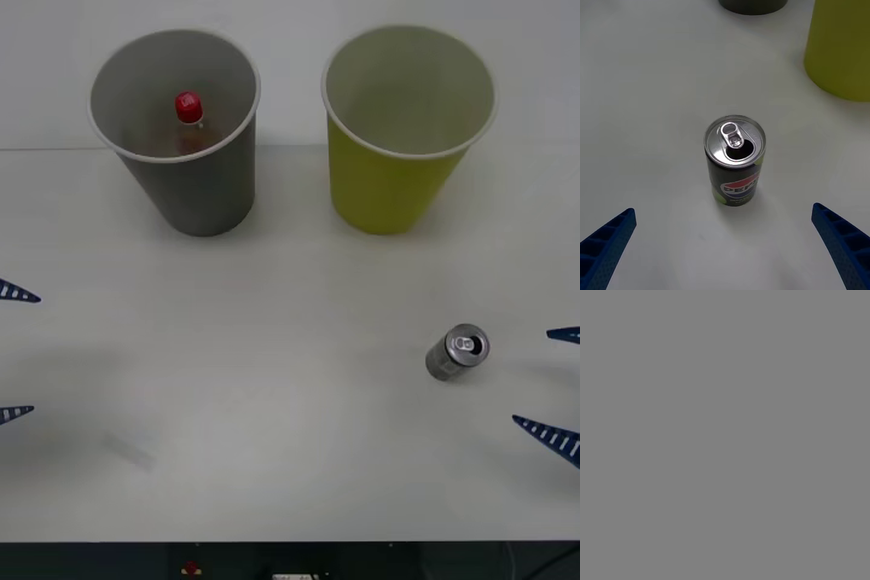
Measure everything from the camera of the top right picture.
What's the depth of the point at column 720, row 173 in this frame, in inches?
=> 7.6 in.
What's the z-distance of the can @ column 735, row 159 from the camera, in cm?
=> 18.6 cm.
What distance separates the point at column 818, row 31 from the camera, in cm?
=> 31.8 cm.
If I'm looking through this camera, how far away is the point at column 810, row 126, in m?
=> 0.324 m.
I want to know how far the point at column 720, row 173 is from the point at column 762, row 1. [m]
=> 0.401 m.
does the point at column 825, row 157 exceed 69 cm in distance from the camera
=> No.
